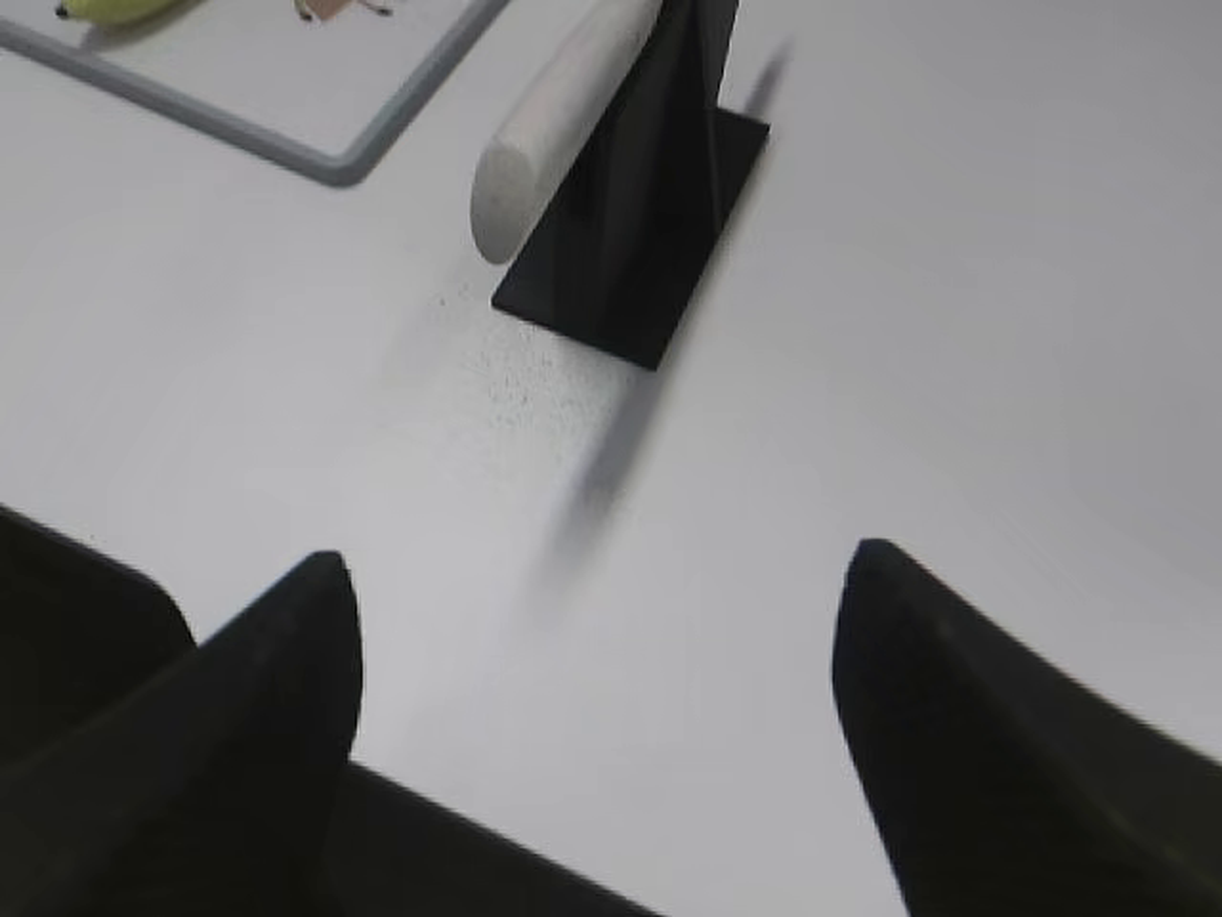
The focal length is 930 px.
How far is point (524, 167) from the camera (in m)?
0.246
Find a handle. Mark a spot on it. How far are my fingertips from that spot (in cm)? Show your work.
Where the fingertips would meet: at (605, 620), depth ≈ 12.1 cm
Handle: at (556, 134), depth ≈ 25.5 cm
Forward = object depth - fingertip depth = 25.5 - 12.1 = 13.4 cm
Right of the fingertips ≈ -1.5 cm
Down from the fingertips ≈ -10.4 cm
Total distance = √(forward² + right² + down²) = √(13.4² + (-1.5)² + (-10.4)²) = 17.0 cm
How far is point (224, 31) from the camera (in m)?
0.472
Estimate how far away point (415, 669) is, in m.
0.331
